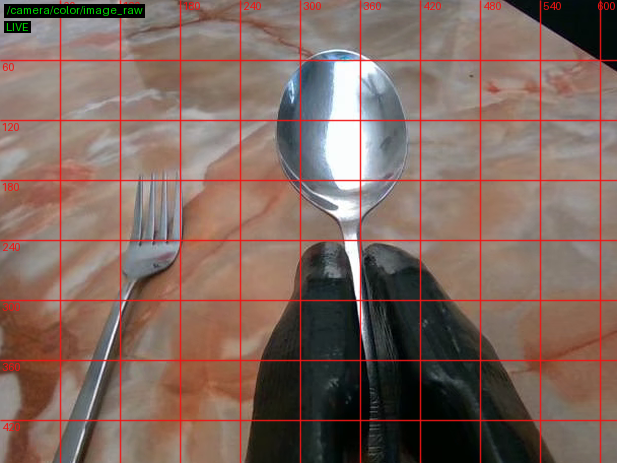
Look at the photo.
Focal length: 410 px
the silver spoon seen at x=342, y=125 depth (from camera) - 0.125 m.
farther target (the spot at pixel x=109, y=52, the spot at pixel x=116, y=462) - The spot at pixel x=109, y=52.
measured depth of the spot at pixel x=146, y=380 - 0.128 m.
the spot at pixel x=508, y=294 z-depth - 0.138 m.
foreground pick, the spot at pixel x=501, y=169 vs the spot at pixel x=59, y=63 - The spot at pixel x=501, y=169.
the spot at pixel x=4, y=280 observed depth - 0.169 m.
